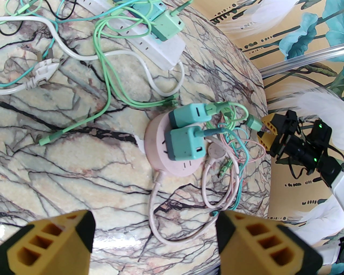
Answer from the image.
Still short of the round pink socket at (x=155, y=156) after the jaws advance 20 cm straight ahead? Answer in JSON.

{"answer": false}

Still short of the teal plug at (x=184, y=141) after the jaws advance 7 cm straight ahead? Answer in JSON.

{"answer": true}

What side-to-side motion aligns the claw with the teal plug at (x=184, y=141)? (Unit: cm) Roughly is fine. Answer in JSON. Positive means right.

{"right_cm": 4}

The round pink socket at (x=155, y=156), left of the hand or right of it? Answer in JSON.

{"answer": "right"}

